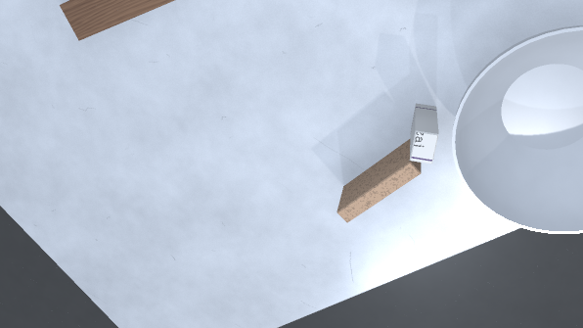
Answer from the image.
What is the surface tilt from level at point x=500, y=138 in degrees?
41

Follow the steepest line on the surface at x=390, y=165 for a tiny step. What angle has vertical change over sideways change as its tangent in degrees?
90

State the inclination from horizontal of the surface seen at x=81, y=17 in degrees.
0

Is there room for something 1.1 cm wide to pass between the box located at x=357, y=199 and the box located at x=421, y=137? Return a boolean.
false

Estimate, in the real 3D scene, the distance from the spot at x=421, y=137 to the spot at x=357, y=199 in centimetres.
7.6

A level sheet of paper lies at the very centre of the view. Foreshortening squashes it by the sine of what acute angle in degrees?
58

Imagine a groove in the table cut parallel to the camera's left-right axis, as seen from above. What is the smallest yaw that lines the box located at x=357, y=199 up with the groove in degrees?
45

